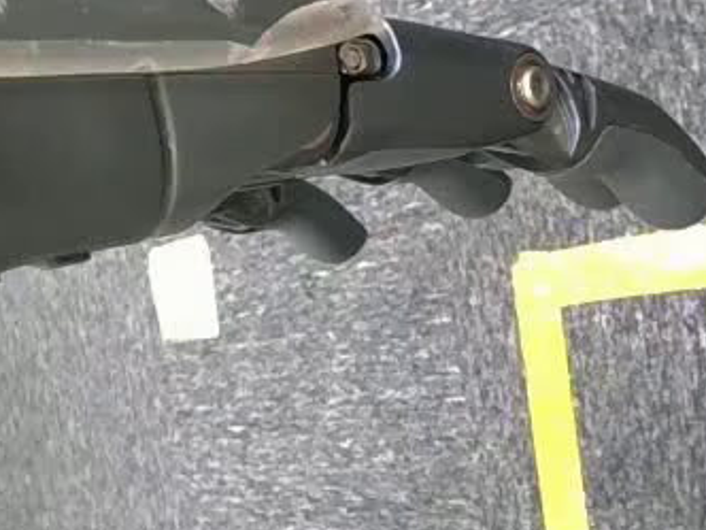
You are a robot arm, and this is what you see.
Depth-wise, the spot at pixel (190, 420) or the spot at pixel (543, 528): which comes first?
The spot at pixel (543, 528) is nearer.
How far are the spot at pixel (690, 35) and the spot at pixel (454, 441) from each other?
My estimate is 0.373 m.
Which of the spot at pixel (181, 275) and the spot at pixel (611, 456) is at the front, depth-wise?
The spot at pixel (611, 456) is the nearer one.
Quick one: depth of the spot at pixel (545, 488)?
Depth: 0.718 m.
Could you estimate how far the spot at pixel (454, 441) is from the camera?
About 0.776 m.
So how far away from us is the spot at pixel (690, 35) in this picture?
About 0.603 m.
